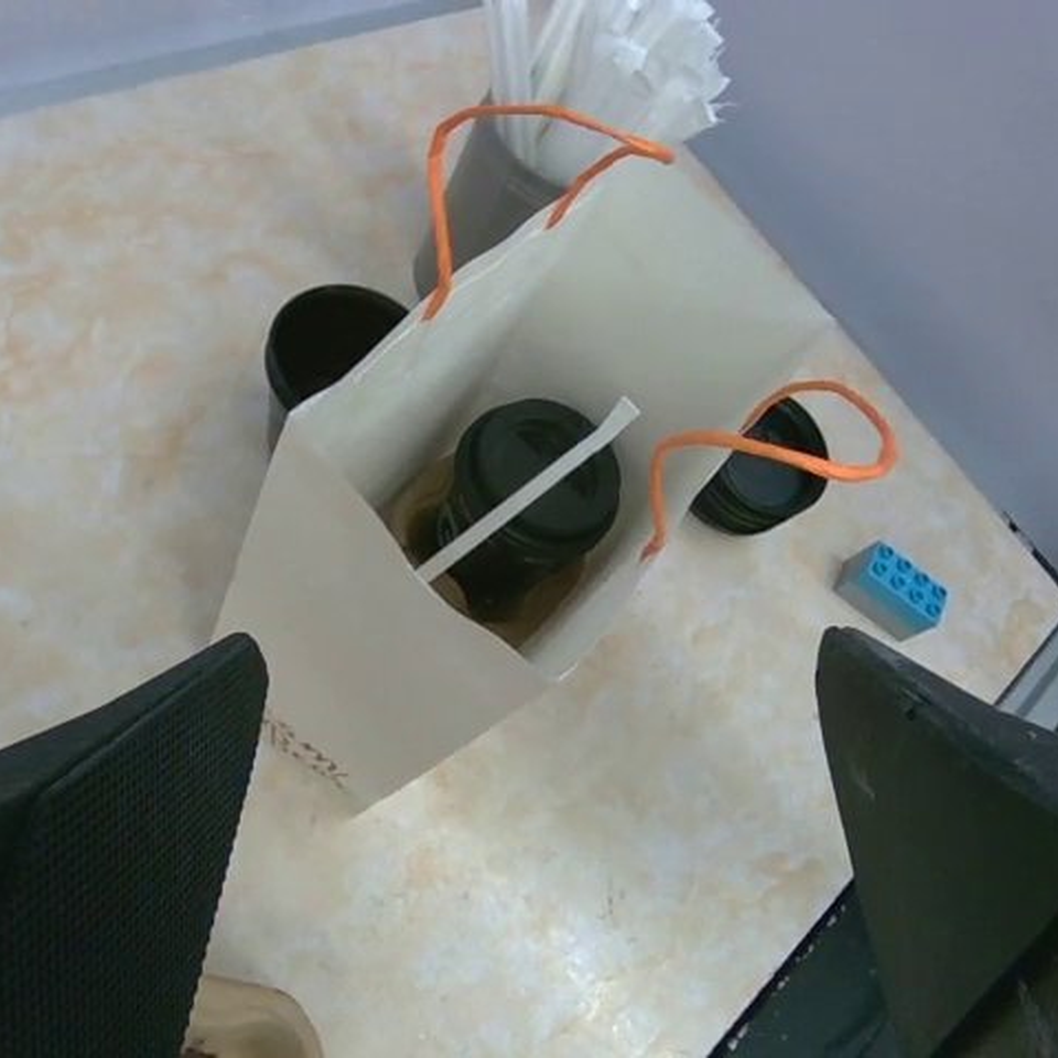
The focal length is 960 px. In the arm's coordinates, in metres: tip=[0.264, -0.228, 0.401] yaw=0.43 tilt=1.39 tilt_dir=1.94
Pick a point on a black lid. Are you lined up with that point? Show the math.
Black lid: pixel (527, 430)
Spot straight below the gripper: (271, 931)
Offset right in the picture ≈ 0.083 m
Offset up in the picture ≈ 0.232 m
Picture right, in the arm's axes = (cos(yaw), sin(yaw)) = (cos(0.43), sin(0.43)) = (0.909, 0.417)
Picture up, in the arm's axes = (-sin(yaw), cos(yaw)) = (-0.417, 0.909)
Move = offset right · picture right + offset up · picture up = 0.083 · (0.909, 0.417) + 0.232 · (-0.417, 0.909) = (-0.021, 0.245) m
Goal = tip + move = (0.264, -0.228) + (-0.021, 0.245) = (0.243, 0.017) m
Distance to move = √((-0.021)² + 0.245²) = 0.246 m
Lined up (within 0.02 m)? 0.246 ≥ 0.02, so no
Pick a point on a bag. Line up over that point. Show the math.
Bag: pixel (631, 303)
Spot straight below the gripper: (271, 931)
Offset right in the picture ≈ 0.104 m
Offset up in the picture ≈ 0.251 m
Picture right, in the arm's axes = (cos(yaw), sin(yaw)) = (cos(0.43), sin(0.43)) = (0.909, 0.417)
Picture up, in the arm's axes = (-sin(yaw), cos(yaw)) = (-0.417, 0.909)
Move = offset right · picture right + offset up · picture up = 0.104 · (0.909, 0.417) + 0.251 · (-0.417, 0.909) = (-0.010, 0.272) m
Goal = tip + move = (0.264, -0.228) + (-0.010, 0.272) = (0.254, 0.044) m
Distance to move = √((-0.010)² + 0.272²) = 0.272 m
Lined up before the move (within 0.02 m)? 0.272 ≥ 0.02, so no
